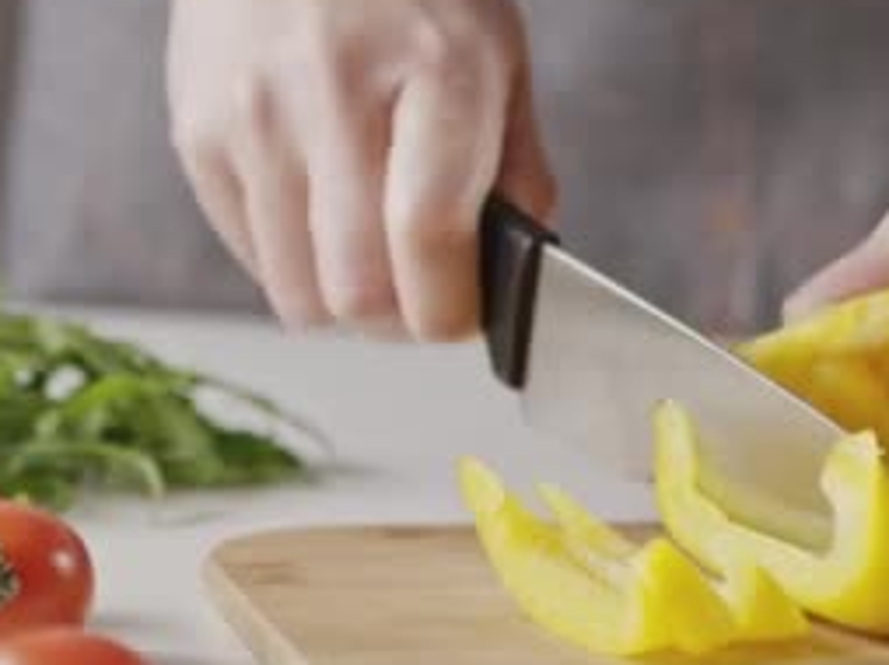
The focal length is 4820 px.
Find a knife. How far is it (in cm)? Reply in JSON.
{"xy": [663, 358], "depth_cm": 94.7}
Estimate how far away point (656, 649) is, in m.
0.889
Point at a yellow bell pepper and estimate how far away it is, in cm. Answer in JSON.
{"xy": [617, 579], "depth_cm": 91.1}
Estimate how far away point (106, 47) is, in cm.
137.8
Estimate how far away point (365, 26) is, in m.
0.980
